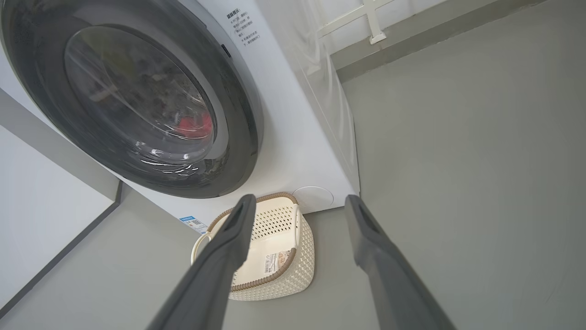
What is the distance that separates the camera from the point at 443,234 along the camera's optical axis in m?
0.433

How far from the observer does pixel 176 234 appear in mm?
905

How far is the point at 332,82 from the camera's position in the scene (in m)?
0.609

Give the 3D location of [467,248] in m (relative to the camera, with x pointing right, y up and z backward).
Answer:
(0.317, -0.151, -0.399)

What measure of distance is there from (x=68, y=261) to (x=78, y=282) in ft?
1.365

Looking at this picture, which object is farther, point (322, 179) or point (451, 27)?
point (451, 27)

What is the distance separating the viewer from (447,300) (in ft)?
1.186

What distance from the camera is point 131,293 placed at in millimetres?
795

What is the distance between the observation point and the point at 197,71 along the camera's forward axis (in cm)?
31.3

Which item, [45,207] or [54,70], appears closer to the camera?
[54,70]

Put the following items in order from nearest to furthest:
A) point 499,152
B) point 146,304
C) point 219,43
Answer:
point 219,43, point 499,152, point 146,304

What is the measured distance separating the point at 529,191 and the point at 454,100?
13.94 inches

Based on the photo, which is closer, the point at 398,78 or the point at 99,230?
the point at 398,78

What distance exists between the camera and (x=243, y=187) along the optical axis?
57.3 cm

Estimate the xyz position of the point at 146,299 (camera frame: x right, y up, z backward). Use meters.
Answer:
(-0.489, -0.451, -0.730)

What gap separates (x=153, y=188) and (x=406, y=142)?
69.4cm

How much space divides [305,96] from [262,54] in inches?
3.64

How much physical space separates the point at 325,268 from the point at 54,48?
0.652 metres

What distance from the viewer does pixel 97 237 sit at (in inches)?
53.27

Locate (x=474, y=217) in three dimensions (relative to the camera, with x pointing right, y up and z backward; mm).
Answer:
(353, -103, -426)

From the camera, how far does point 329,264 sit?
0.508 m

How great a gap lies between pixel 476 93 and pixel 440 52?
315mm

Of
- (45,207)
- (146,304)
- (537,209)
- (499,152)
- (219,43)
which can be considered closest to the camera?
(219,43)
